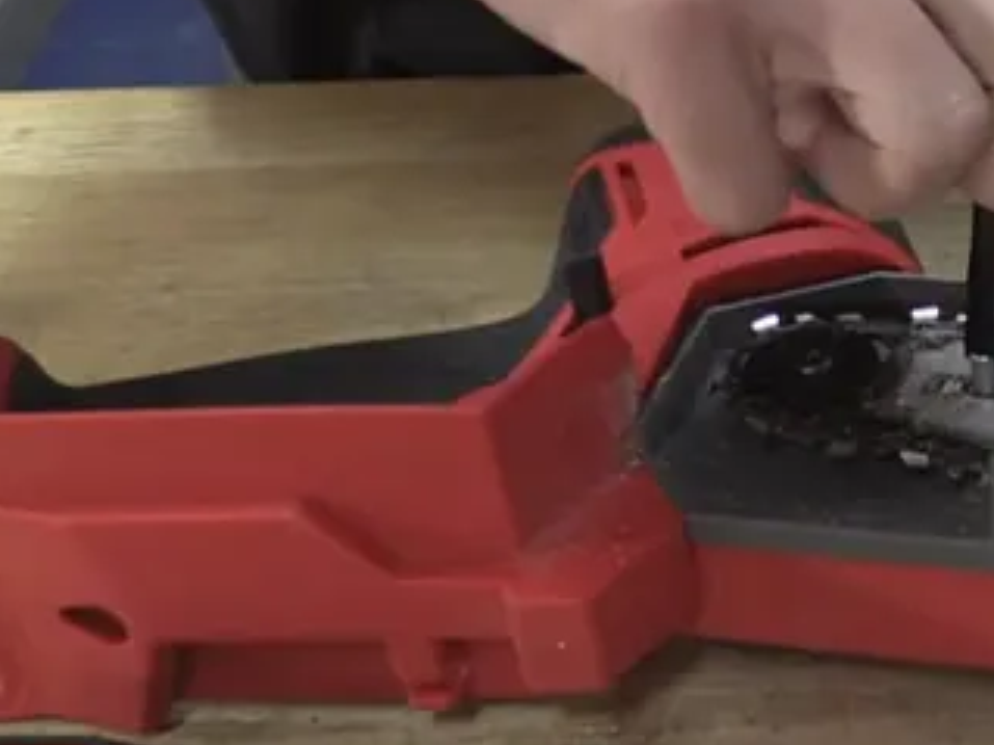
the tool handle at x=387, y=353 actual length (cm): 12.0
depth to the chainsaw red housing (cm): 63.2
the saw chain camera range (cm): 65.4
